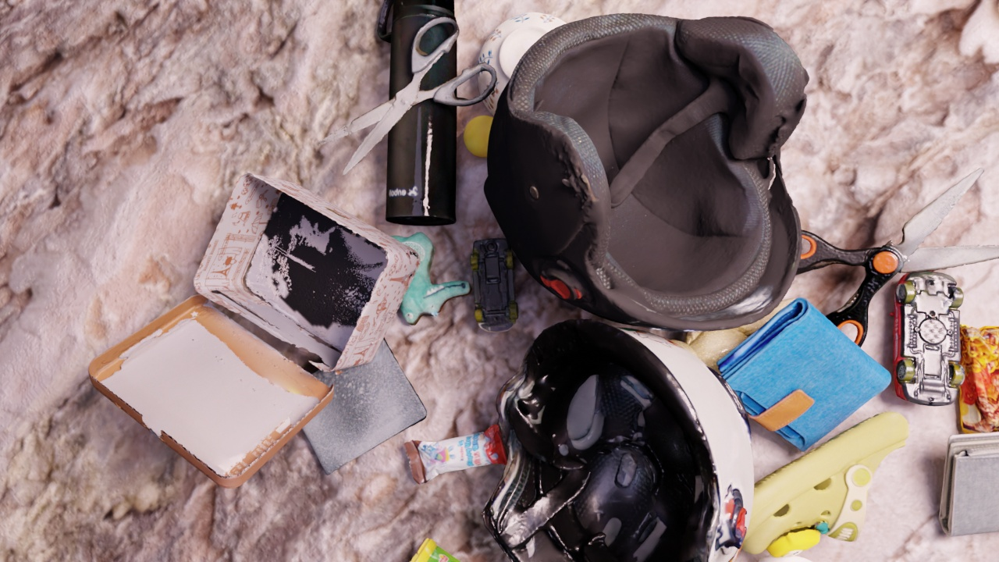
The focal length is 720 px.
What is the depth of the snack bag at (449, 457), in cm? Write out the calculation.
Edge pixels: (409, 463), (502, 442)
Physical size across the view ~ 9.3 cm
Apparent size = sqrt((502 - 409)**2 + (463 - 442)**2) = 95 px
Depth = focal length * physical size / apparent size = 720 * 9.3 / 95 = 70.5 cm
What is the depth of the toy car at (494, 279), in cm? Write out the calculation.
Edge pixels: (491, 238), (497, 331)
Physical size across the view ~ 9.0 cm
Apparent size = sqrt((497 - 491)**2 + (331 - 238)**2) = 93 px
Depth = focal length * physical size / apparent size = 720 * 9.0 / 93 = 69.7 cm
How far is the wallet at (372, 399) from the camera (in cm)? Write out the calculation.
Edge pixels: (304, 433), (405, 375)
Physical size across the view ~ 11.7 cm
Apparent size = sqrt((405 - 304)**2 + (433 - 375)**2) = 116 px
Depth = focal length * physical size / apparent size = 720 * 11.7 / 116 = 72.6 cm
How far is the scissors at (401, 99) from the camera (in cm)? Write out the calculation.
Edge pixels: (344, 174), (482, 63)
Physical size across the view ~ 16.2 cm
Apparent size = sqrt((482 - 344)**2 + (174 - 63)**2) = 177 px
Depth = focal length * physical size / apparent size = 720 * 16.2 / 177 = 65.9 cm
